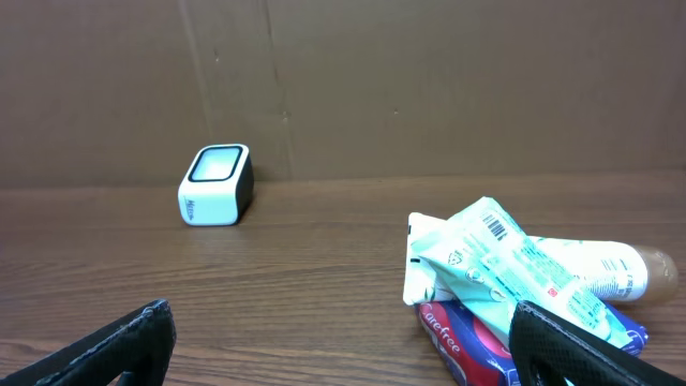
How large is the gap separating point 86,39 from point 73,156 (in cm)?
24.1

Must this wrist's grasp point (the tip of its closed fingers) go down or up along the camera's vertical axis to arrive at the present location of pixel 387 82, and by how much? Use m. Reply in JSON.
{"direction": "up", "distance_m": 0.211}

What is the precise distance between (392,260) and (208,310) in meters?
0.21

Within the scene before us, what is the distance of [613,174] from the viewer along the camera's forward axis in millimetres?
571

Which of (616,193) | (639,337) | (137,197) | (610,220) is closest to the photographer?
(639,337)

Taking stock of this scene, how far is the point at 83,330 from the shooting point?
35.0 centimetres

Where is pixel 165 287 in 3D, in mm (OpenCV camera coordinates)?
(-202, 112, 400)

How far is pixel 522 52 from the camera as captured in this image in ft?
1.69

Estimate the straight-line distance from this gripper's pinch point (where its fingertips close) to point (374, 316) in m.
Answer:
0.26

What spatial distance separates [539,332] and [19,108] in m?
0.90

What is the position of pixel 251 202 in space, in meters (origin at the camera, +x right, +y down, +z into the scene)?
(-0.149, 0.018, 0.589)

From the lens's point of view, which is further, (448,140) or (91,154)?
(91,154)

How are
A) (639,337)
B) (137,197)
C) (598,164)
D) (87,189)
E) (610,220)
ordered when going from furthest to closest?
1. (87,189)
2. (137,197)
3. (598,164)
4. (610,220)
5. (639,337)

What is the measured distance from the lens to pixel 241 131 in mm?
626

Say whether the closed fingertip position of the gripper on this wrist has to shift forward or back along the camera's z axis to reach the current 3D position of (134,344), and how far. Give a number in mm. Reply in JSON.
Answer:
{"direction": "back", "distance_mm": 17}

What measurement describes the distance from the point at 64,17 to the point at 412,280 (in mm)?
690

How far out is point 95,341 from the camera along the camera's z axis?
2.70 inches

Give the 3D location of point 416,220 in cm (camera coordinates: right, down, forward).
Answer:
(6.3, 2.4, 28.4)

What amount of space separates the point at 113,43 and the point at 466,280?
658mm

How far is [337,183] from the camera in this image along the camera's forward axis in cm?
63.1

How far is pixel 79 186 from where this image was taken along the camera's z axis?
721mm

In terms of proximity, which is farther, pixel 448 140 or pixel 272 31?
pixel 448 140

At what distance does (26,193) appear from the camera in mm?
710

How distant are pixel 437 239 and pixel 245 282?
0.24 meters

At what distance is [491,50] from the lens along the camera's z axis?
0.52 meters

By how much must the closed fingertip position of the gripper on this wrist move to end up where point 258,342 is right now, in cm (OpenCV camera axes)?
(-7.4, 10.5, 22.5)
